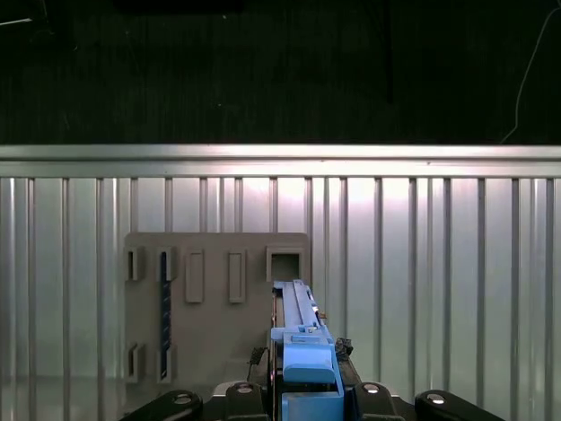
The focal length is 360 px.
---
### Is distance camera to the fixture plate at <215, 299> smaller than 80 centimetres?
yep

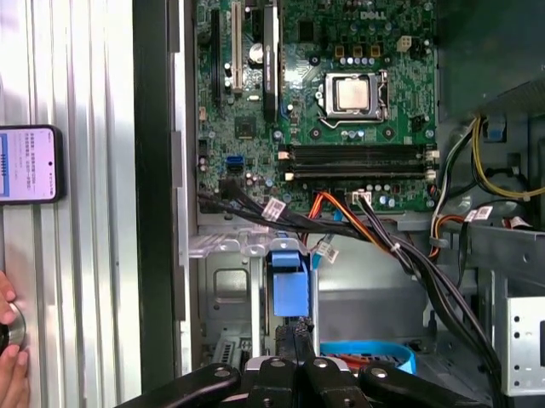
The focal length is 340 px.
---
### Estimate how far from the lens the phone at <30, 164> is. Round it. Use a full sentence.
The camera depth at the phone at <30, 164> is 34 centimetres.

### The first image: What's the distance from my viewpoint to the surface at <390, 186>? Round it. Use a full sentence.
The distance between the lens and the surface at <390, 186> is 40 centimetres.

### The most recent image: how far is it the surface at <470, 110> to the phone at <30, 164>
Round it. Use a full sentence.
The actual distance between the surface at <470, 110> and the phone at <30, 164> is close to 43 centimetres.

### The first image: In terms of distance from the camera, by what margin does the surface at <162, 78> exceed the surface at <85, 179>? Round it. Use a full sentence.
The surface at <162, 78> is more remote from the camera than the surface at <85, 179> by 83 centimetres.

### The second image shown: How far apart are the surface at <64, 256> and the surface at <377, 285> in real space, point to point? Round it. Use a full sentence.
The direct distance between the surface at <64, 256> and the surface at <377, 285> works out to 34 centimetres.

